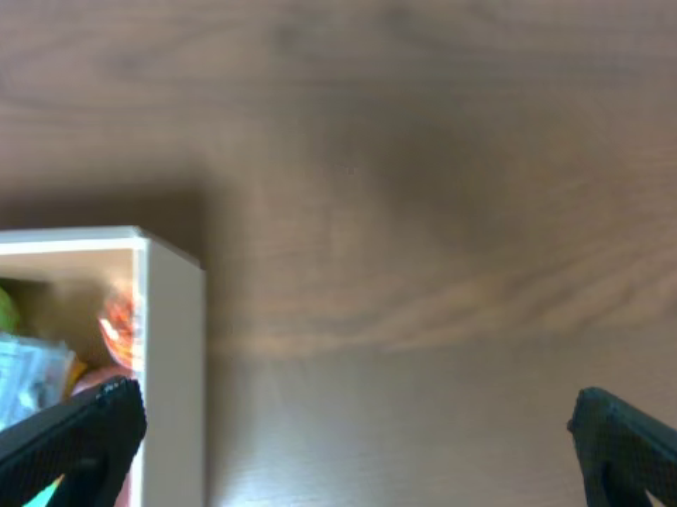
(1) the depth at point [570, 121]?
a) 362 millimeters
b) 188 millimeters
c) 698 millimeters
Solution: a
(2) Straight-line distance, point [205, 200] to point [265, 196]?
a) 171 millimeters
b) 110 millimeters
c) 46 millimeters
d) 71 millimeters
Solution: c
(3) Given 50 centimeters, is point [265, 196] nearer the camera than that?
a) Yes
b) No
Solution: a
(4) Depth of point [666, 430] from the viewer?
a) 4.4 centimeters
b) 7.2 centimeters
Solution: b
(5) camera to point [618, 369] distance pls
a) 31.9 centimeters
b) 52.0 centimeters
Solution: a
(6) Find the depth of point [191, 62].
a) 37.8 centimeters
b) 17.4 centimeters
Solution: a
